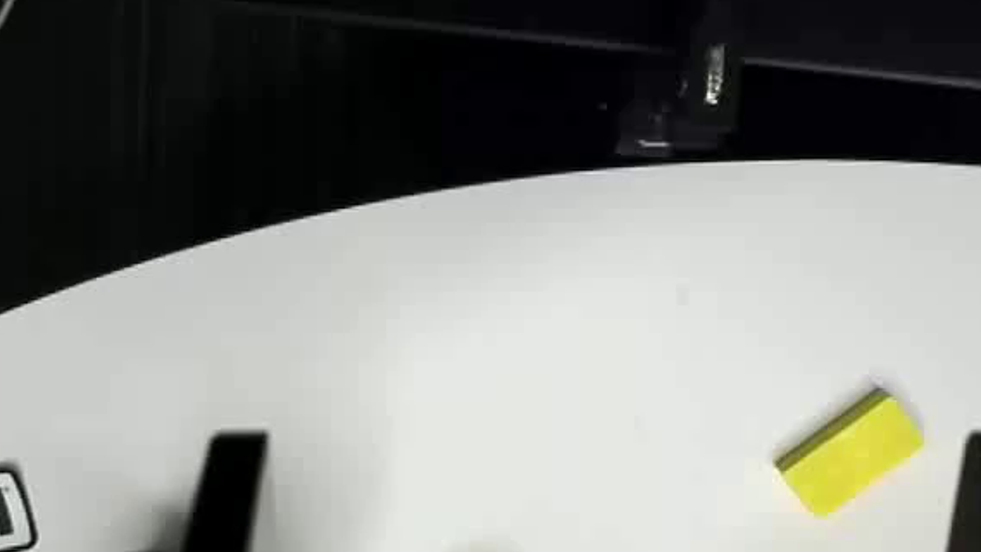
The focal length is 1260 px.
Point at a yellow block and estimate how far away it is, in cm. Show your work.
Position in the image: (850, 452)
Edge pixels: (793, 492), (907, 411)
Span in pixels = √((907 − 793)² + (492 − 411)²) = 140 px
Real span ≈ 6.3 cm
Distance from the camera = focal length × real span / span in pixels = 1260 × 6.3 / 140 = 56.7 cm
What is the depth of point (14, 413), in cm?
61.9
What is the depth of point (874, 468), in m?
0.577
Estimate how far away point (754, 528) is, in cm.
59.6
